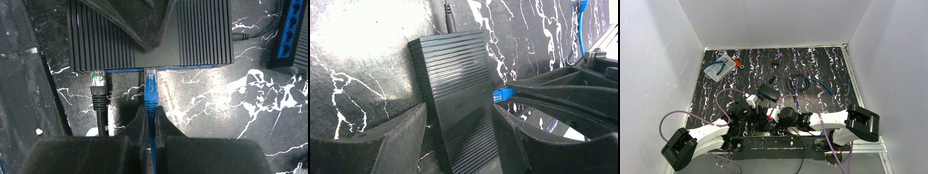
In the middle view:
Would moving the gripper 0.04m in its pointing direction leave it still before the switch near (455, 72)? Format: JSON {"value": false}
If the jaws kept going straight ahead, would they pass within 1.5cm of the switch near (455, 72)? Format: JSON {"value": false}
